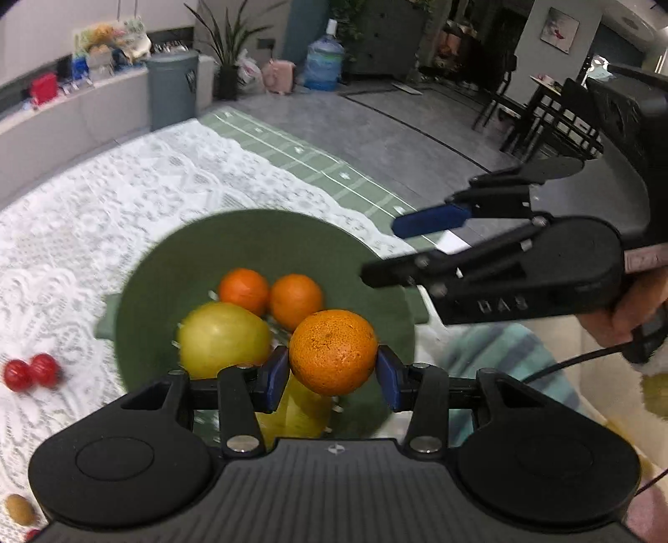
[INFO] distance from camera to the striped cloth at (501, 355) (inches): 10
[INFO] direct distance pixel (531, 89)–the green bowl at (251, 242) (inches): 162
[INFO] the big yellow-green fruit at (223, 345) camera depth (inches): 7
